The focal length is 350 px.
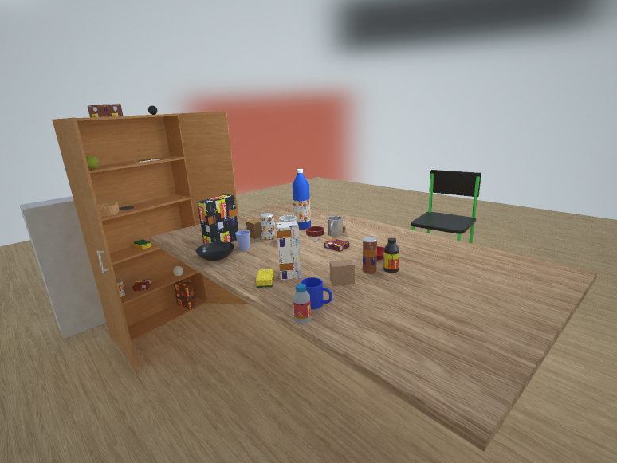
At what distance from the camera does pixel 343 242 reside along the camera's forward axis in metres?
1.595

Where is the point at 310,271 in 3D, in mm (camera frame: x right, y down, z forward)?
(7, 157, 1386)

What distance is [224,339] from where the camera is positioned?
2.338m

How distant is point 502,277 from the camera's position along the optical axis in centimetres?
126.8

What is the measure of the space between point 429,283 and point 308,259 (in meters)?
0.494

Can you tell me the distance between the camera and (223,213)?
5.469ft

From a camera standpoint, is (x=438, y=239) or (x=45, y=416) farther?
(x=45, y=416)

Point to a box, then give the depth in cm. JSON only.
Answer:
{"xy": [342, 272], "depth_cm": 124.9}

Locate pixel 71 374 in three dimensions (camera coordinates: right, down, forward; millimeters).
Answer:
(-1406, 847, 2083)

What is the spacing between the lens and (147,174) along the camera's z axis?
7.960 ft

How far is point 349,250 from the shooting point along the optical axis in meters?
1.570

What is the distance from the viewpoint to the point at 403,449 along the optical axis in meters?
1.542

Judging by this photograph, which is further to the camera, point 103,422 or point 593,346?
point 593,346

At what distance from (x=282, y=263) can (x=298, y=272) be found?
7.0 centimetres

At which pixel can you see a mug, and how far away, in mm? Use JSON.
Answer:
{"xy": [316, 292], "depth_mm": 1103}

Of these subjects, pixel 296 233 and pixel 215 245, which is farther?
pixel 215 245

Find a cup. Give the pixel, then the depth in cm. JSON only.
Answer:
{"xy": [243, 240], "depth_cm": 160.2}

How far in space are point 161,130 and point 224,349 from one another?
1.547m

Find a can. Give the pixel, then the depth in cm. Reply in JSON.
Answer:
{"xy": [369, 255], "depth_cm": 131.3}

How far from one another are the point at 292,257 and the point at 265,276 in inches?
4.72

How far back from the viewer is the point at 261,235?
1757 mm
